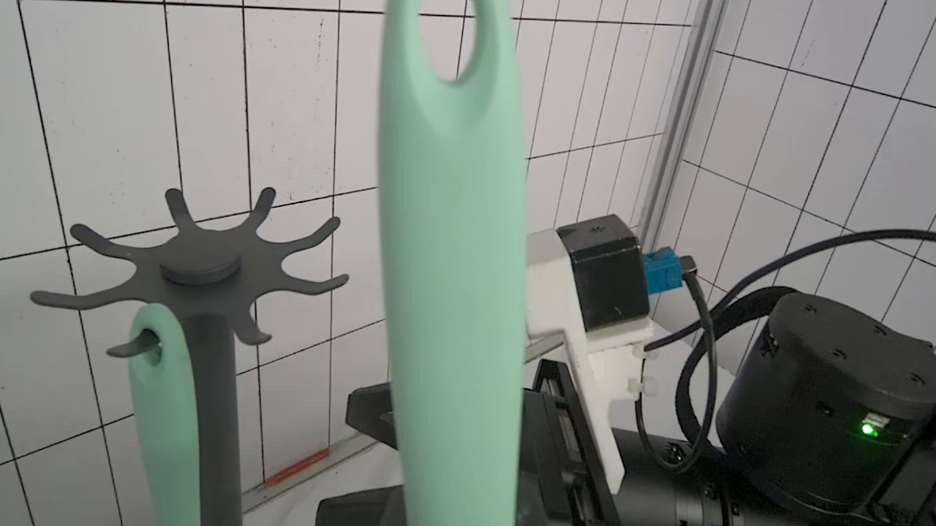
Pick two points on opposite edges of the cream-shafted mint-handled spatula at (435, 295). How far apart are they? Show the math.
Real size ≈ 1.6 cm
Edge pixels: (385, 296), (525, 295)
Size in the image = √((525 − 385)² + (296 − 295)²) = 140 px
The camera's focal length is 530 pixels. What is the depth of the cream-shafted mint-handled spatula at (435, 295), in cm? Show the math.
Distance from the camera = focal length × real size ÷ size in the image = 530 × 1.6 ÷ 140 = 6.1 cm
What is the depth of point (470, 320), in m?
0.061
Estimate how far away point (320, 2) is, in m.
0.436
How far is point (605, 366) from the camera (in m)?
0.213
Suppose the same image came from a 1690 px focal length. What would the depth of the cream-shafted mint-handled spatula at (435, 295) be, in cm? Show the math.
Distance from the camera = focal length × real size ÷ size in the image = 1690 × 1.6 ÷ 140 = 19.3 cm
